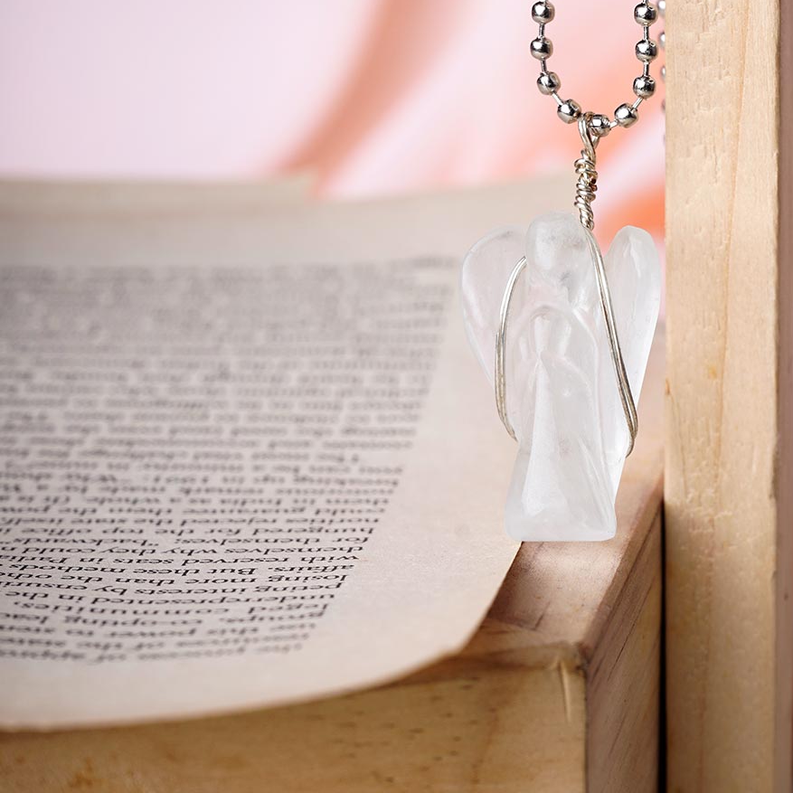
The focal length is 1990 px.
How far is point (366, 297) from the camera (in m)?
0.28
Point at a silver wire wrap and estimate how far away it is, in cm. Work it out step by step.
Location: (604, 304)
Edges: (514, 437), (585, 118)
Apparent size = √((585 − 514)² + (437 − 118)²) = 327 px
Real size ≈ 3.3 cm
Distance from the camera = focal length × real size / apparent size = 1990 × 3.3 / 327 = 20.1 cm
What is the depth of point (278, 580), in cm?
20.1
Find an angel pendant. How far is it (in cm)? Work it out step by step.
Location: (563, 363)
Edges: (560, 212), (566, 538)
Apparent size = √((566 − 560)² + (538 − 212)²) = 326 px
Real size ≈ 3.3 cm
Distance from the camera = focal length × real size / apparent size = 1990 × 3.3 / 326 = 20.1 cm
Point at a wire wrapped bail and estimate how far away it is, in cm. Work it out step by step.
Location: (586, 173)
Edges: (586, 111), (590, 231)
Apparent size = √((590 − 586)² + (231 − 111)²) = 120 px
Real size ≈ 1.2 cm
Distance from the camera = focal length × real size / apparent size = 1990 × 1.2 / 120 = 19.9 cm
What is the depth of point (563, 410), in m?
0.20
